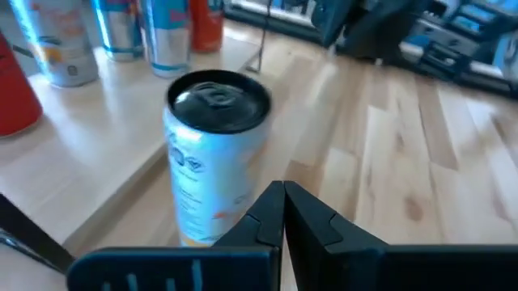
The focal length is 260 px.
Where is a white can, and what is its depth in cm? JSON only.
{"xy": [216, 111], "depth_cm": 12.3}
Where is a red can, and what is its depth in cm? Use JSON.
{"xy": [20, 106], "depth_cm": 22.8}
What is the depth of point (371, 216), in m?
0.284
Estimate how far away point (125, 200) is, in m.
0.254
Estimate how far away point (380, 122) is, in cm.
42.2
